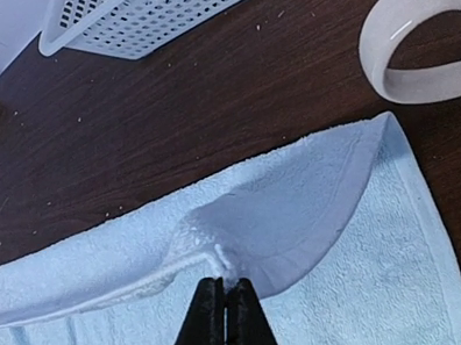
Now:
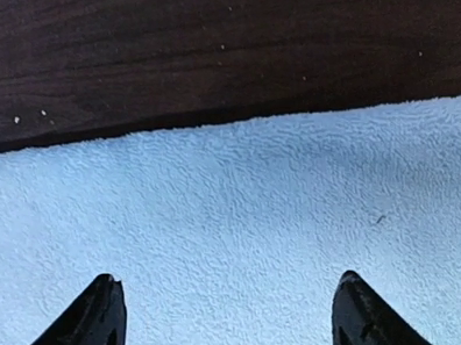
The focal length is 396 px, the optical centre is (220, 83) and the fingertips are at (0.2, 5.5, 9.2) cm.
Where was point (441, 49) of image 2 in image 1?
[294, 131]
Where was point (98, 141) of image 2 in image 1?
[138, 209]
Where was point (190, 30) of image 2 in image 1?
[185, 152]
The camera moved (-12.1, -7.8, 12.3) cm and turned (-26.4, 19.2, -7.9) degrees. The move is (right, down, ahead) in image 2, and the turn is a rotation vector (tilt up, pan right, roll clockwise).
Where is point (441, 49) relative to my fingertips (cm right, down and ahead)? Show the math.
Same point in image 1: (294, 131)
Lens distortion: too large to triangulate
Estimated depth ≈ 13.6 cm
Right of the camera ≈ 8.6 cm
Down from the camera ≈ -1.3 cm
From the fingertips = (right, down, depth) - fingertips = (8.6, -1.3, 13.6) - (0.2, 5.5, 9.2) = (8.4, -6.8, 4.4) cm
Between the fingers? no
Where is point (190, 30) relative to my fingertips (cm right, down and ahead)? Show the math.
Same point in image 1: (185, 152)
Lens distortion: small
Without the rotation = (185, 152) rotated by (26.4, -19.2, 7.9) degrees = (39, -55)
Parallax in x = 39 - 190 = -151 px
Pixels from centre = 39 - 220 = -181 px
Depth = (focal length · move right - pixels from centre · move ahead) / parallax = (396 · (-12.1) - (-181) · 12.3) / (-151) = (-4791.6 - (-2226.3)) / (-151) = -2565.3 / (-151) = 17.0 cm
Right of the camera = (x - centre x) · depth / focal length = (190 - 220) · 17.0 / 396 = -1.3 cm
Down from the camera = (y - centre y) · depth / focal length = (30 - 83) · 17.0 / 396 = -2.3 cm
From the fingertips = (right, down, depth) - fingertips = (-1.3, -2.3, 17.0) - (0.2, 5.5, 9.2) = (-1.5, -7.8, 7.8) cm
Between the fingers? no
